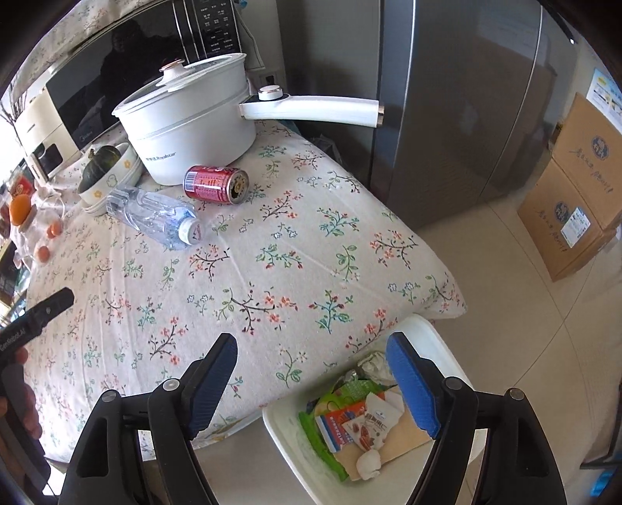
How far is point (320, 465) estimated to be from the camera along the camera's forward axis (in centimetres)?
25.5

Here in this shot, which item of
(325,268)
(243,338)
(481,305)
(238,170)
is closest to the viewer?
(243,338)

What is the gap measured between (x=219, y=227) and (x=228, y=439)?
1.491ft

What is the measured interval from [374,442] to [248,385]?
0.257 meters

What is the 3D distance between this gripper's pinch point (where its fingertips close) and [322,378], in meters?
0.099

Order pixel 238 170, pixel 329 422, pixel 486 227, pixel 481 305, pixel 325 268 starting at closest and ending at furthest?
pixel 325 268 < pixel 238 170 < pixel 329 422 < pixel 481 305 < pixel 486 227

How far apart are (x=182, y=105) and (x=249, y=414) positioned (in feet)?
1.206

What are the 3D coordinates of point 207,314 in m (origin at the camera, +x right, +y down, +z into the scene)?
(-0.111, 0.043, 0.233)

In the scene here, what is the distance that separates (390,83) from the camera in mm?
265

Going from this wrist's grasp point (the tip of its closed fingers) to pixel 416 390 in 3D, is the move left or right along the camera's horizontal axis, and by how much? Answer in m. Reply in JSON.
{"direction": "right", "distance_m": 0.038}

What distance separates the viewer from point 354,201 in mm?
294

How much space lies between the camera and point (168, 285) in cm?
25.4

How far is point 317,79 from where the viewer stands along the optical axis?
454mm

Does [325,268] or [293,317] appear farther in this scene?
[325,268]

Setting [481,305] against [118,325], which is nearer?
[118,325]

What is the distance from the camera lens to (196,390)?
7.0 cm

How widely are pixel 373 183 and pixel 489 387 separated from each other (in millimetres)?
567

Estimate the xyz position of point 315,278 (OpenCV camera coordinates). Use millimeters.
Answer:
(3, 5, 245)

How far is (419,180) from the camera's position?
425 millimetres

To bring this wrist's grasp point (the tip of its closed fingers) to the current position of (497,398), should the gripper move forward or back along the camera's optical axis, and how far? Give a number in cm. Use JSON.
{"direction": "back", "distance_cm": 6.8}

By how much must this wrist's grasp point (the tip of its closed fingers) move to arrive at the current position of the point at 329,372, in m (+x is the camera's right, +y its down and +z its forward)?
(0.014, 0.056, 0.080)

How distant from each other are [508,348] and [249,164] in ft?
2.438

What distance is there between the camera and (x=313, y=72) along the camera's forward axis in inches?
17.84

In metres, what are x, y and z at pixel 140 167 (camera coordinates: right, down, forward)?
(-0.345, -0.214, 0.355)

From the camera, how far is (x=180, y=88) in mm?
187

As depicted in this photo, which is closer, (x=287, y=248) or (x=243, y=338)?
(x=243, y=338)

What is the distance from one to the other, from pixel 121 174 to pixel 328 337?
17.94 inches
